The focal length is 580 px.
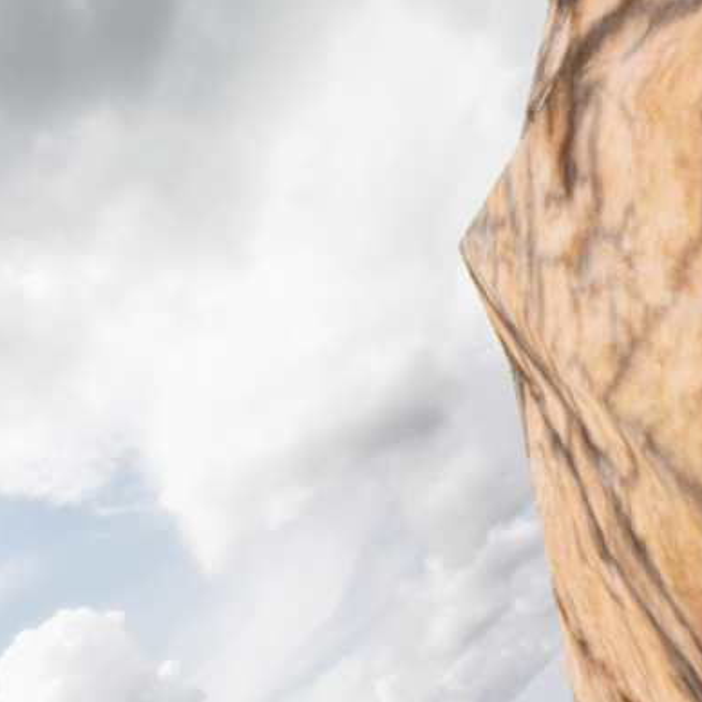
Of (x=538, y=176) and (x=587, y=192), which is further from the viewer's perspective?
(x=538, y=176)

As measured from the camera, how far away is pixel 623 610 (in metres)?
4.36

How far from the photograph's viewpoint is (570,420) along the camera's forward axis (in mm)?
4588

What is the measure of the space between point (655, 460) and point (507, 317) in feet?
7.84

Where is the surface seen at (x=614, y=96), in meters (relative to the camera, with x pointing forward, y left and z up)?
(2.66, -1.18, 1.11)

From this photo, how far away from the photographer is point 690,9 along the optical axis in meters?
2.33

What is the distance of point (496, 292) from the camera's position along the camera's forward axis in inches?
189

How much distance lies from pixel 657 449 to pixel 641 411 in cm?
19

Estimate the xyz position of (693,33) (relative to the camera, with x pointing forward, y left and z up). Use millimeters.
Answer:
(2263, -1286, 1167)

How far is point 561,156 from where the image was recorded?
329 cm

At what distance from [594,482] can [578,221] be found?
197 cm

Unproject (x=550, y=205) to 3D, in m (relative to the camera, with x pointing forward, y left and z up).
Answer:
(3.52, -1.21, 0.85)

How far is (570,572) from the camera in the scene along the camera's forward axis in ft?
19.0

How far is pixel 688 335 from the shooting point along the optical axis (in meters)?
2.40

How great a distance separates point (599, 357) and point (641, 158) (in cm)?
105

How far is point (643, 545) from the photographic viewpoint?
11.0 feet

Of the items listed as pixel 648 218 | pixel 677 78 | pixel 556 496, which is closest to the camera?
pixel 677 78

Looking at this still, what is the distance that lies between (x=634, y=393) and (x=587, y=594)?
11.2 ft

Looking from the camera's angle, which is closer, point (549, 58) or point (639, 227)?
point (639, 227)

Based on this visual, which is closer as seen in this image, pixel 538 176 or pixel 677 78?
pixel 677 78

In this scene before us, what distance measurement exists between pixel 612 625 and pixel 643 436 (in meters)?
2.93

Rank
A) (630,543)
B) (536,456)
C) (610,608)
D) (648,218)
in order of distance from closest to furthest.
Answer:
(648,218), (630,543), (610,608), (536,456)

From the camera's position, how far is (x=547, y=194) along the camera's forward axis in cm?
355
